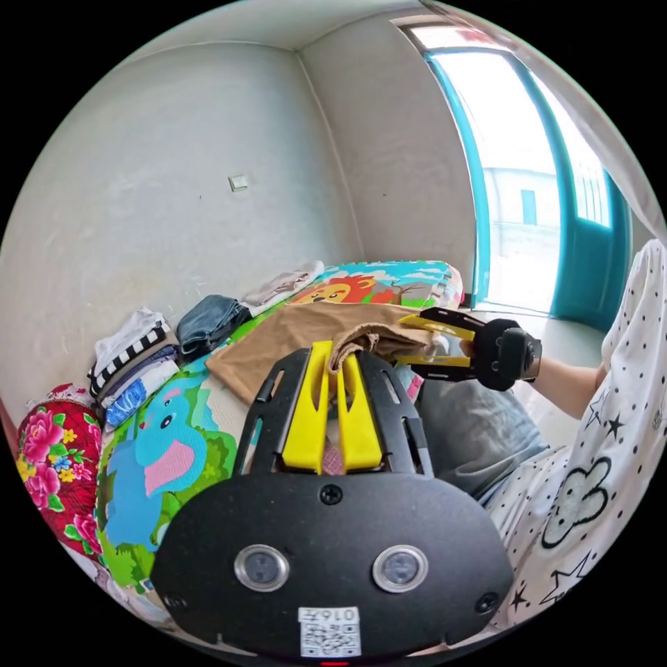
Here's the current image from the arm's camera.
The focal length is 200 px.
- How far is the spot at 397,424 away from the spot at 294,193 in inches? Tell me briefly.
- As the crow flies, the spot at 397,424 to the spot at 294,193 is 69.9 in.
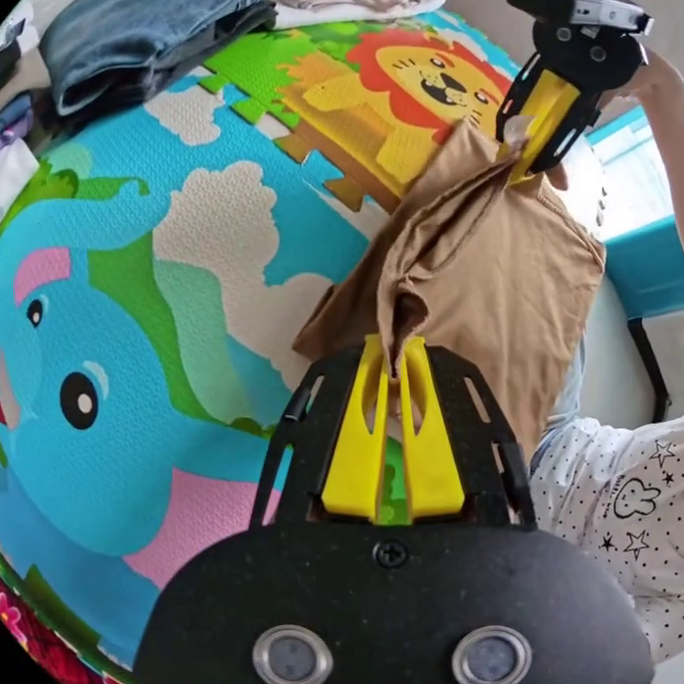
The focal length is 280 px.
- How far is the spot at 187,503 away from the spot at 356,181 in inches? Tell me briefly.
- As the crow flies, the spot at 187,503 to the spot at 356,181 is 15.0 in.
